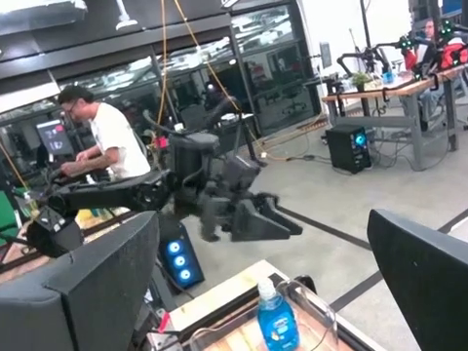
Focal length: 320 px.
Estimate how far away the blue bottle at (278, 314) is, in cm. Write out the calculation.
True size ≈ 6.6 cm
Opposite edges: (259, 321), (291, 310)
Size in pixels = √((291 − 259)² + (321 − 310)²) = 34 px
Distance from the camera = focal length × true size ÷ size in pixels = 320 × 6.6 ÷ 34 = 62.1 cm
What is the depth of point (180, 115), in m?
4.839
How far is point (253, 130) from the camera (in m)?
5.323
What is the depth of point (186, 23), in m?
4.669
